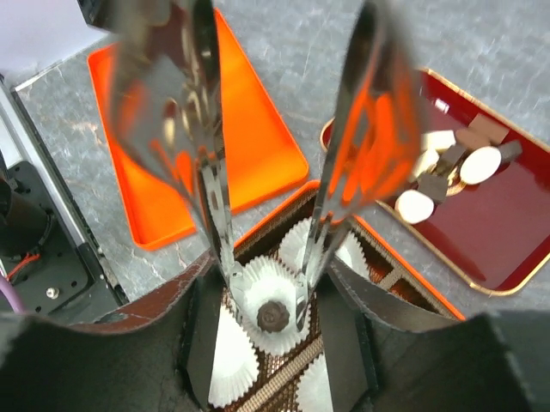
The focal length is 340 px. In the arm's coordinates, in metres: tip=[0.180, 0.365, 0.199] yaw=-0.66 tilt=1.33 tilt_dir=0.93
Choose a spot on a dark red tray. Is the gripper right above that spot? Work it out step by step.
Dark red tray: at (490, 231)
Where the gripper would land: (291, 316)
Offset right in the image ≈ 0.197 m
Offset up in the image ≈ 0.074 m
Image right, in the arm's axes = (cos(yaw), sin(yaw)) = (cos(-0.66), sin(-0.66)) = (0.790, -0.613)
Image up, in the arm's axes = (-sin(yaw), cos(yaw)) = (0.613, 0.790)
Move = offset right · image right + offset up · image up = 0.197 · (0.790, -0.613) + 0.074 · (0.613, 0.790) = (0.201, -0.062) m
Target = tip + move = (0.180, 0.365) + (0.201, -0.062) = (0.381, 0.303) m
Length of the move = √(0.201² + (-0.062)²) = 0.210 m
Lined up (within 0.02 m)? 0.210 ≥ 0.02, so no
